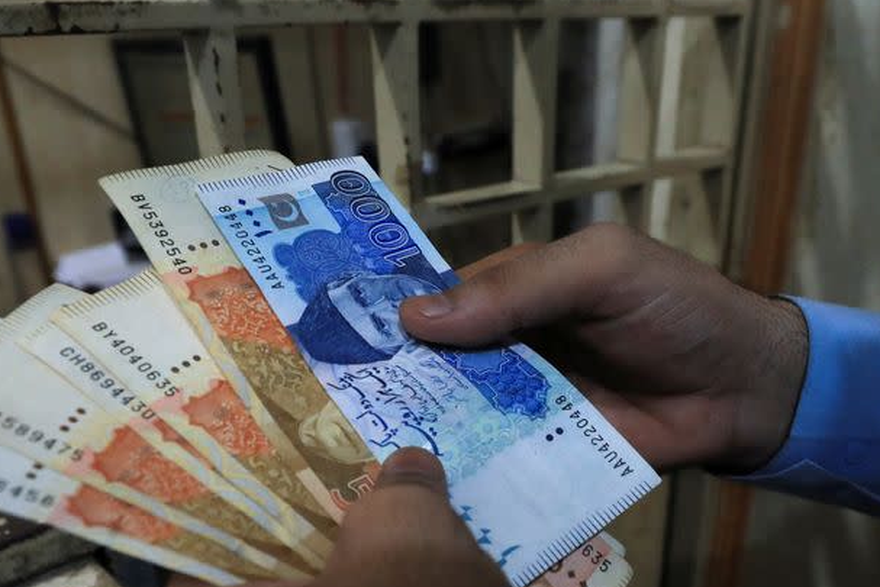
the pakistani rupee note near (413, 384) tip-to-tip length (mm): 168
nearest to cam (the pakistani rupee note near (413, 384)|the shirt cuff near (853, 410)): pakistani rupee note
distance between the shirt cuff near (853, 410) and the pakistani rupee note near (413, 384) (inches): 8.1
